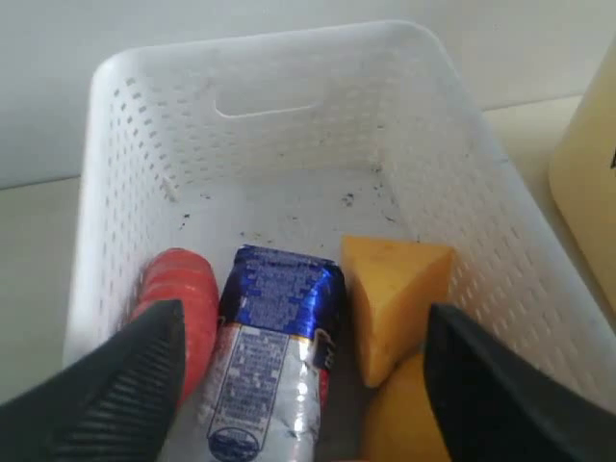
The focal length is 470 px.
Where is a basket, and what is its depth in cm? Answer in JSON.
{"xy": [290, 140], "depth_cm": 25.3}
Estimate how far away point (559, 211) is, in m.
0.260
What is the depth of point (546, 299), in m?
0.149
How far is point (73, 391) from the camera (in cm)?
7.5
